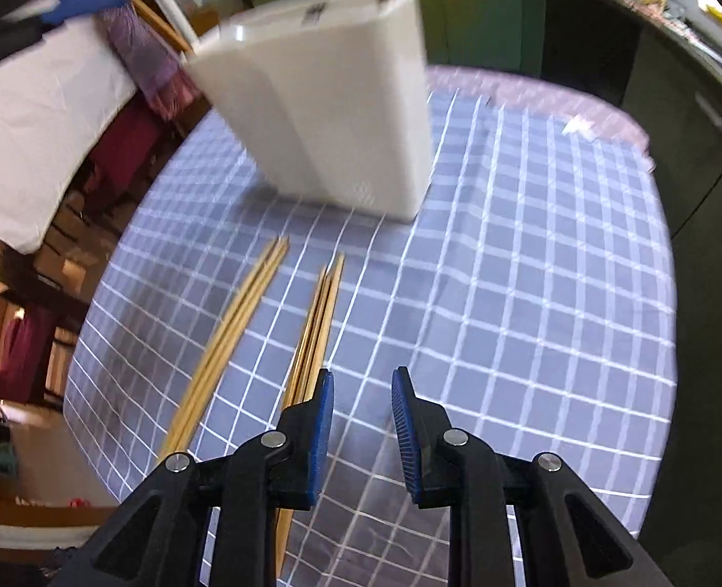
Relative to the camera, the spot at pixel <87, 287> sits at a depth of 150.7 cm.
Relative to the camera, the spot at pixel <474, 179> sits at a depth of 23.4 cm.
Relative to the camera, the holder @ <320, 121> sits at a depth of 15.8 cm.
